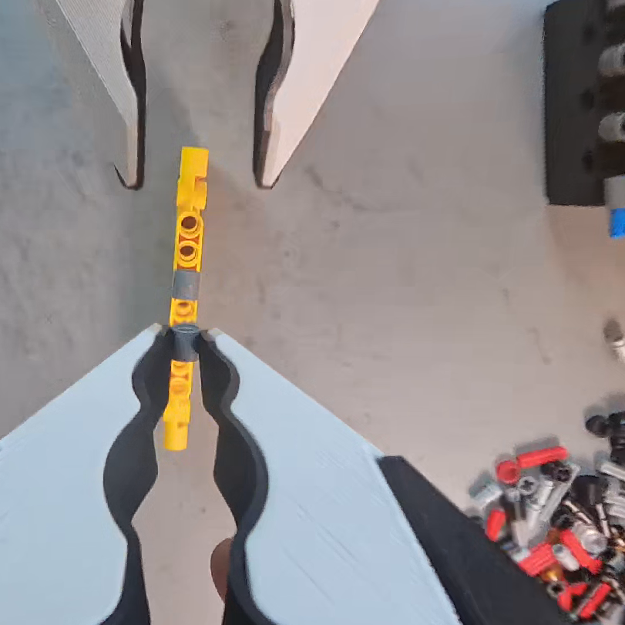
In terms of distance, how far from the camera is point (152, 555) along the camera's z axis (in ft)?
0.70

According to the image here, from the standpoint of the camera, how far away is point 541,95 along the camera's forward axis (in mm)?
214

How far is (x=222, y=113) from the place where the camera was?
194 mm

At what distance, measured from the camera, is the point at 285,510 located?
8.3 centimetres

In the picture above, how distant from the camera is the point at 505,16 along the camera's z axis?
20.8cm

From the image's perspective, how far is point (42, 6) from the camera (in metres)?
0.12

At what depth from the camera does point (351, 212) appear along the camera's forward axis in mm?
208

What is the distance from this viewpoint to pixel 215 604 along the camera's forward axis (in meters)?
0.22
